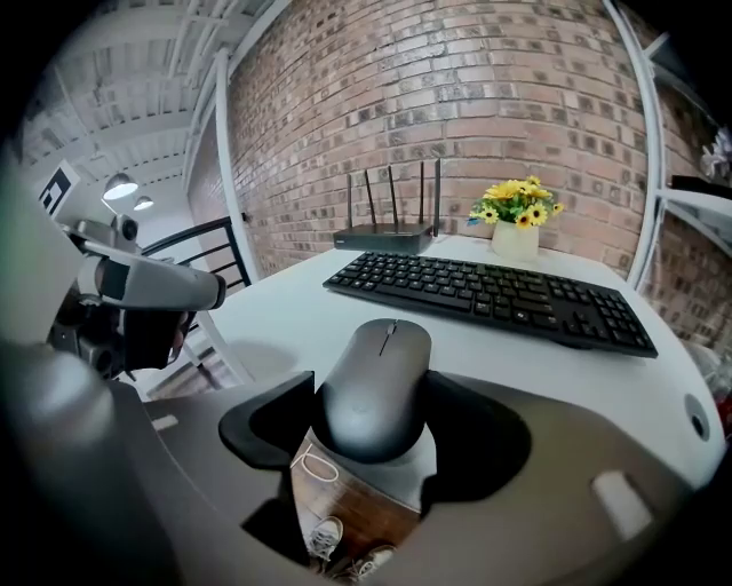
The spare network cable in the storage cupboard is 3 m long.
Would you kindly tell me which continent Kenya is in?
Africa
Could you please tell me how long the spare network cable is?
The spare network cable is 3 m long.
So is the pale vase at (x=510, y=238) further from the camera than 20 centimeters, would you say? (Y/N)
Y
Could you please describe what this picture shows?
A gripper holds a computer mouse near a white table with a black keyboard, a router and a pot of yellow flowers, in front of a brick wall.
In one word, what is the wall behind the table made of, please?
Brick
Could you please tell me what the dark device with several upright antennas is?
It is a wireless router.
